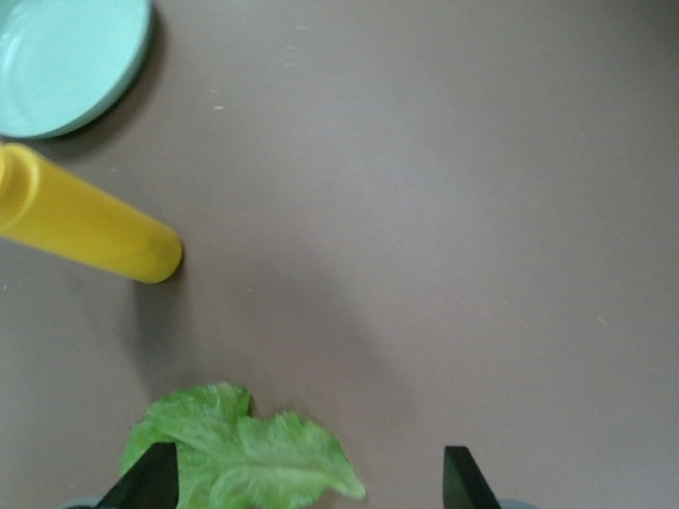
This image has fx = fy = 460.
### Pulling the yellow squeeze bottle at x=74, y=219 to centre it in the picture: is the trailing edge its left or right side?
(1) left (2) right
1

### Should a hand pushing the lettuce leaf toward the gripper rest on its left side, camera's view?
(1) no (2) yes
2

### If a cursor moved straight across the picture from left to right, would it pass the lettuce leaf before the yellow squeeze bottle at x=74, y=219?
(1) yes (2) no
2

